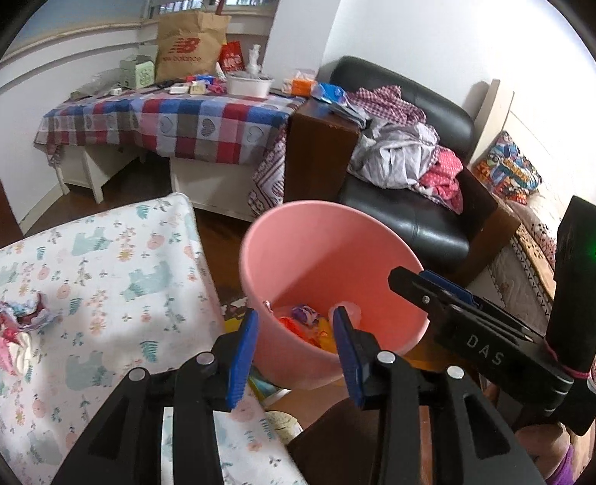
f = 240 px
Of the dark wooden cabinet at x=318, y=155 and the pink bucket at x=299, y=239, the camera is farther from the dark wooden cabinet.
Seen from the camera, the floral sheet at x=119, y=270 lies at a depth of 212 mm.
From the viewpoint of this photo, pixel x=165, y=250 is 242 mm away.
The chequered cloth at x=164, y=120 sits 587 mm from the camera.
